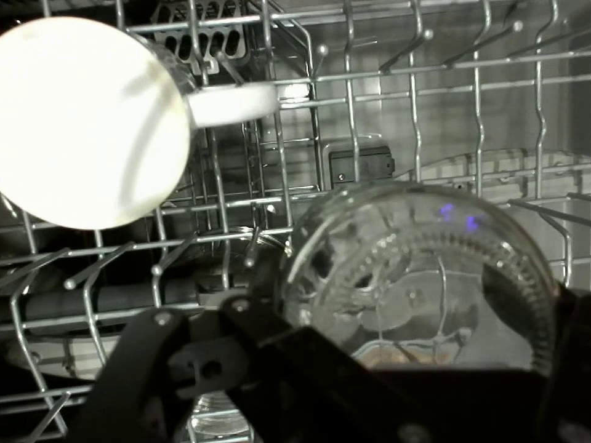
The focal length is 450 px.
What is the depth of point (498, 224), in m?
0.140
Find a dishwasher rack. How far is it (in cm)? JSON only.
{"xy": [228, 208], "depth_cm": 29.7}
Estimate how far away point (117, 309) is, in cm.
27.0
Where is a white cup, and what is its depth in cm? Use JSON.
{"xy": [85, 111], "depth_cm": 17.1}
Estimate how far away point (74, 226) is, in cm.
18.5
